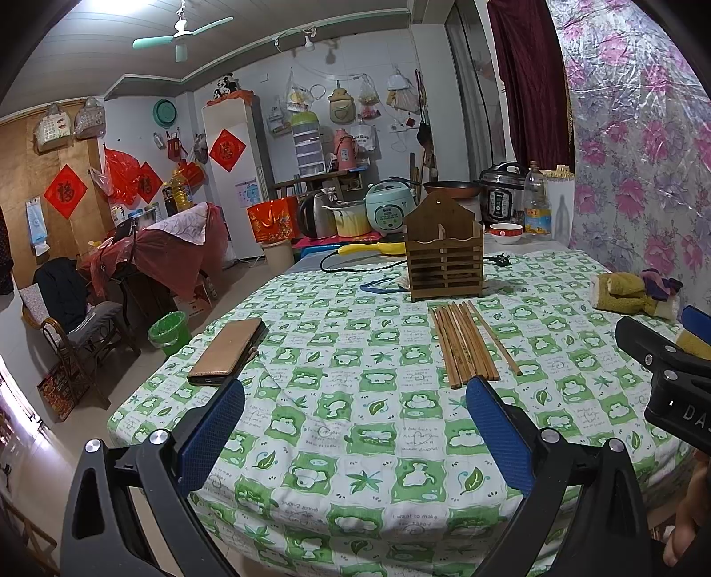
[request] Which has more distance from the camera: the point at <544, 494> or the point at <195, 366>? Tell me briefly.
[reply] The point at <195, 366>.
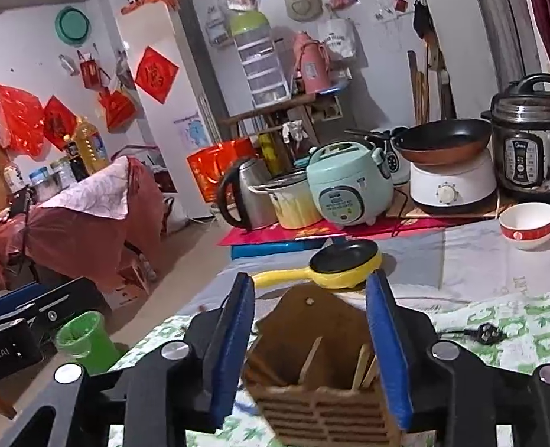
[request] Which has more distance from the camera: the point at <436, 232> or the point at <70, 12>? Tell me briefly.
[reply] The point at <70, 12>.
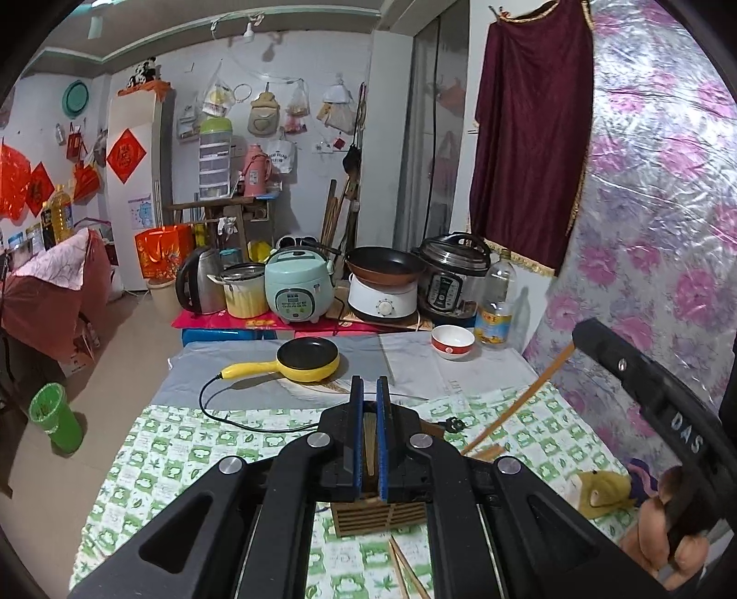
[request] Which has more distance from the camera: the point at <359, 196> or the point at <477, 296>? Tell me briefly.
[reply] The point at <359, 196>.
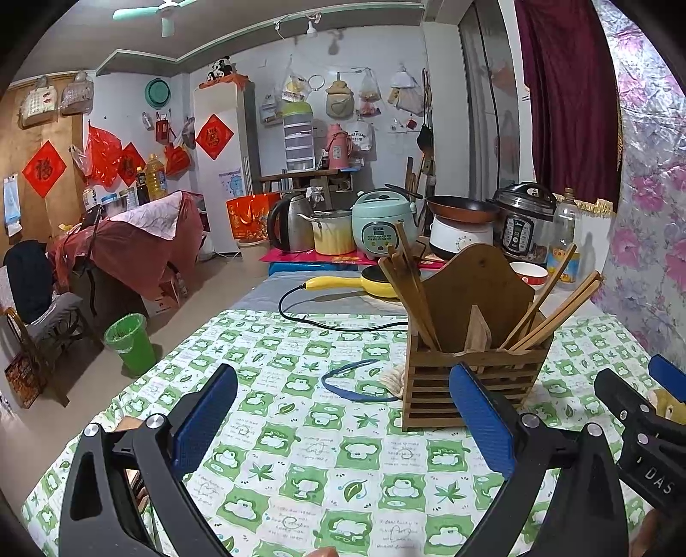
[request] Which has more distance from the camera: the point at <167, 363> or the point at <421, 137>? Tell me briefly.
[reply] The point at <421, 137>.
